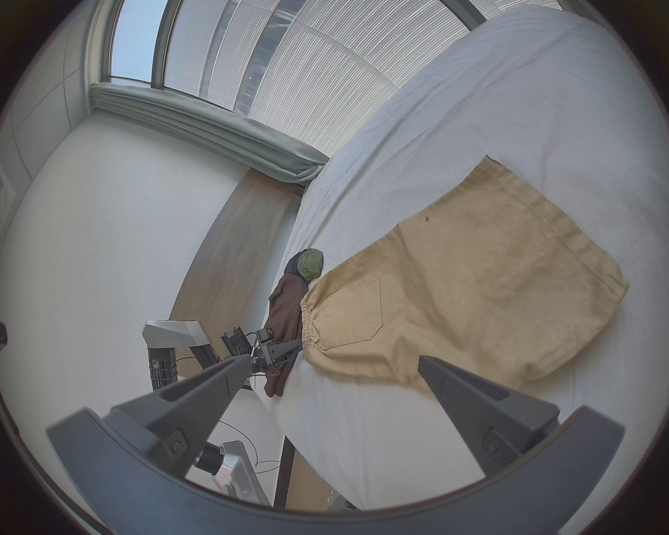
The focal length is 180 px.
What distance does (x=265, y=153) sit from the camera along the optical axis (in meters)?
1.09

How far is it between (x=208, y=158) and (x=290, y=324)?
1.43m

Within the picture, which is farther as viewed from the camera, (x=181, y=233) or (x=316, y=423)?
(x=181, y=233)

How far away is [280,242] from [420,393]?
3.746 feet

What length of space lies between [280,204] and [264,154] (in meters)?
0.38

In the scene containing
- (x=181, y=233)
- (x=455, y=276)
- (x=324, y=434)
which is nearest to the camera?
(x=455, y=276)

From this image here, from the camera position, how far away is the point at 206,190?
1.02m

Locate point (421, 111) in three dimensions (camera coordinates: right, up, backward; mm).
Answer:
(259, 466, -401)

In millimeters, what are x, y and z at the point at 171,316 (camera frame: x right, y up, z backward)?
(-845, -251, -719)

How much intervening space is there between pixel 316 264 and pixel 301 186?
1.09 m

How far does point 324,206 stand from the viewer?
30.47 inches

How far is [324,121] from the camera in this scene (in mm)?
1011

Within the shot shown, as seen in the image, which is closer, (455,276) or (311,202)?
(455,276)

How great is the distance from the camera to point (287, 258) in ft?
3.09

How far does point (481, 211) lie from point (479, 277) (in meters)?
0.09

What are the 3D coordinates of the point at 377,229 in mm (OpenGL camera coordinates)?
(95, 84, -383)

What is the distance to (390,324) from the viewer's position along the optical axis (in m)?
0.25

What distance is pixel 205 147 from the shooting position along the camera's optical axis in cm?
105.2

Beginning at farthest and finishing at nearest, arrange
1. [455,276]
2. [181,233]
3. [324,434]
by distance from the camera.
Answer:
1. [181,233]
2. [324,434]
3. [455,276]

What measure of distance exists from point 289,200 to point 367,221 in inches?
40.78

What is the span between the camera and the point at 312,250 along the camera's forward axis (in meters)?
0.61

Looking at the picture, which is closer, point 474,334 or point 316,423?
point 474,334

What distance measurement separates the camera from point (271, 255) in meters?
1.11
